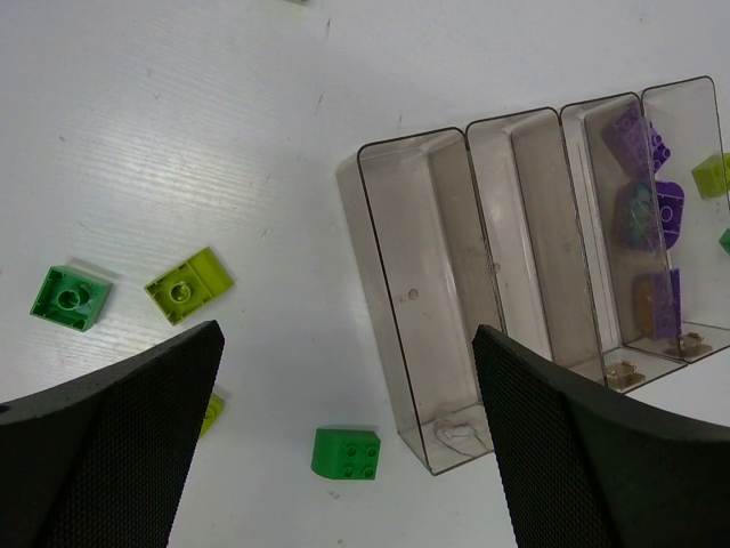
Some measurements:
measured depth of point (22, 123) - 0.28 m
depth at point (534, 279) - 0.39 m
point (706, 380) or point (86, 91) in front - point (86, 91)
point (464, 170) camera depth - 0.31 m
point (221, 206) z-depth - 0.31 m
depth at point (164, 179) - 0.30 m
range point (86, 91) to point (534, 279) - 0.37 m
